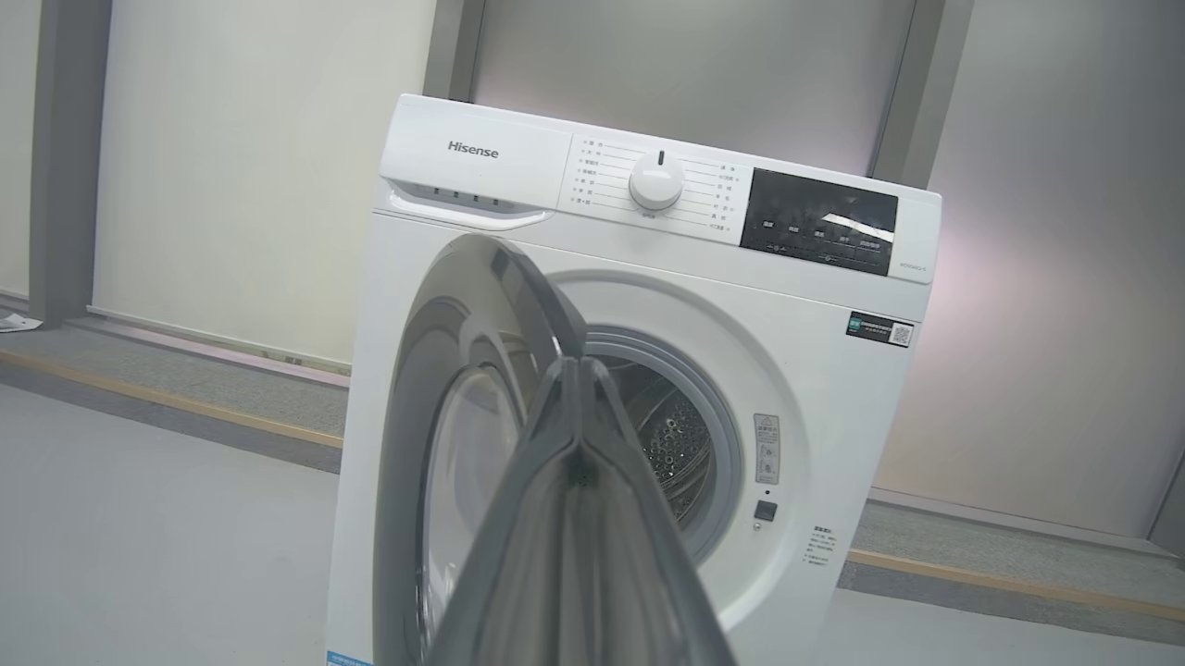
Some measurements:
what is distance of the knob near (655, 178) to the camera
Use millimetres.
435mm
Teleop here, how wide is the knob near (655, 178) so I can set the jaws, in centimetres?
5.2cm
